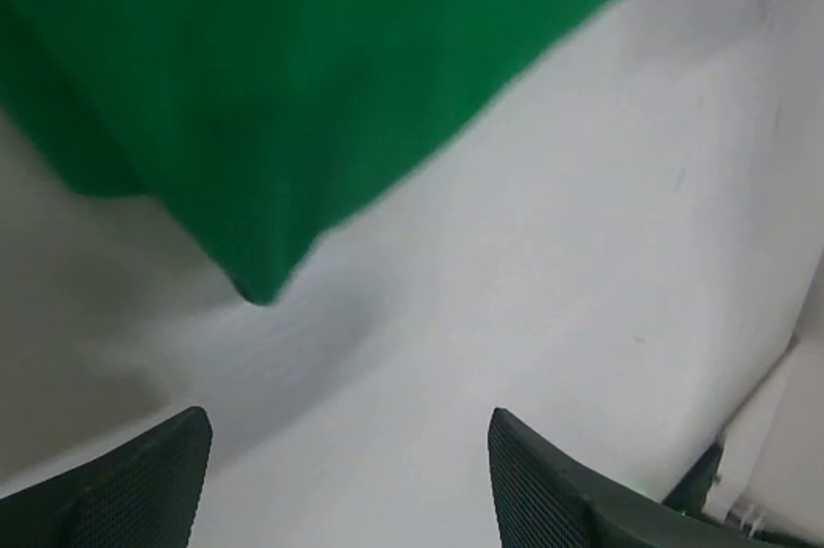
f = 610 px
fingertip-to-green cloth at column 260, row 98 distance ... 7 cm
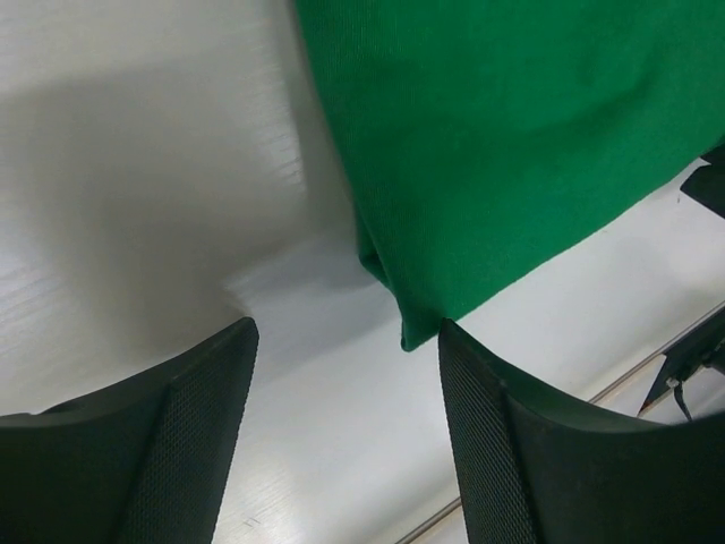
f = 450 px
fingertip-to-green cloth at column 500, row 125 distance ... 8 cm
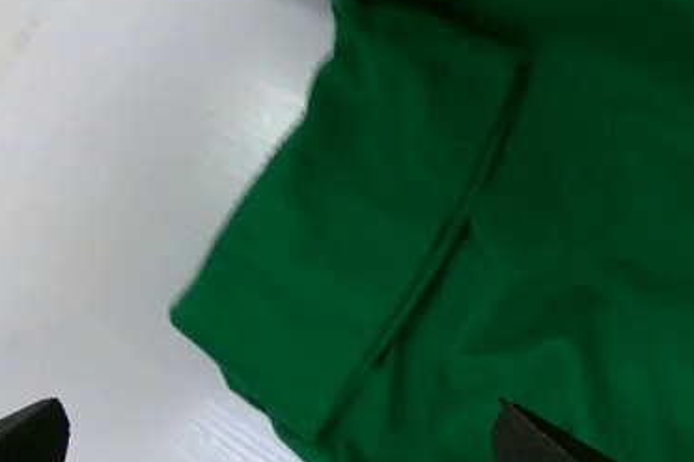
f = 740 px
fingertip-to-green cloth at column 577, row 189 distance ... 17 cm
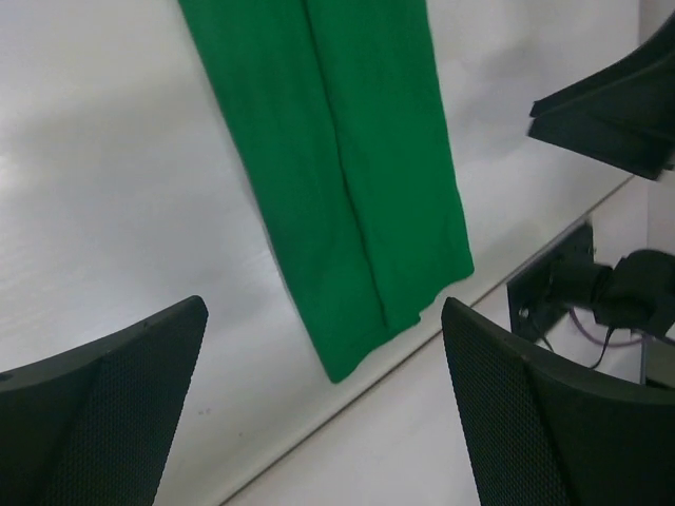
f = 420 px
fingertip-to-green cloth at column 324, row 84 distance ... 20 cm
